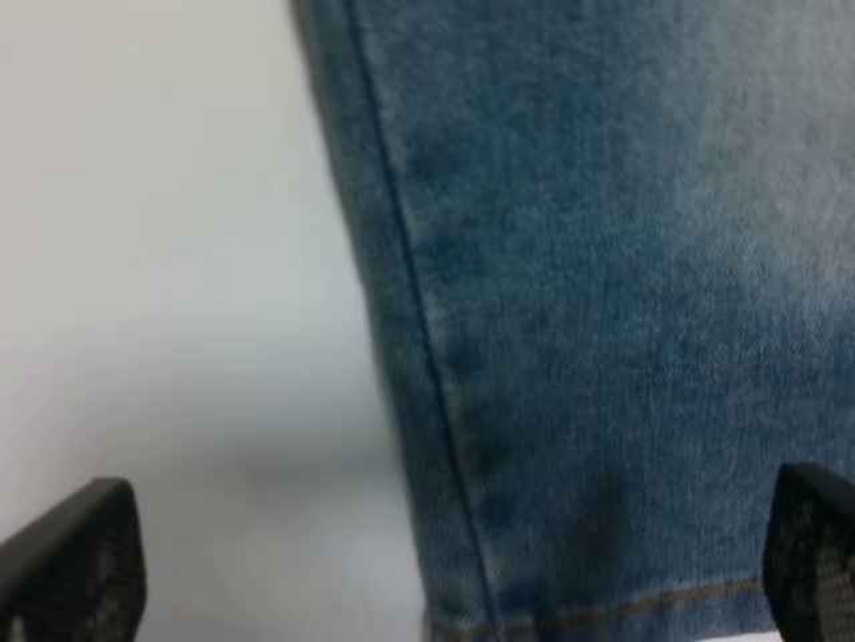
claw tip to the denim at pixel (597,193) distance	7.1 cm.
